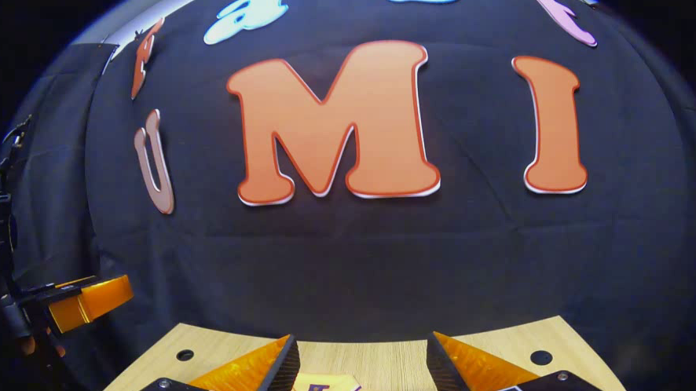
Relative to the camera, the point at (537, 144) sits at a depth of 34.1 centimetres.
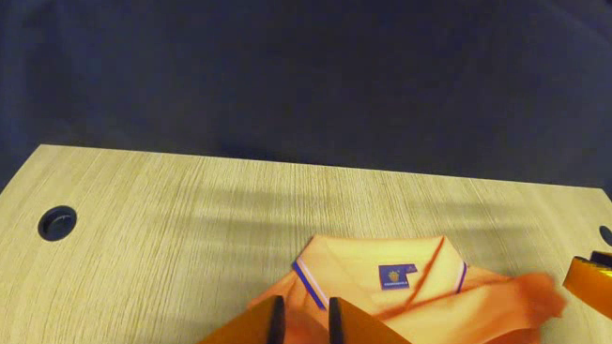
Relative to the camera, the wooden table @ (114, 255) sits at a depth of 26.0 centimetres.
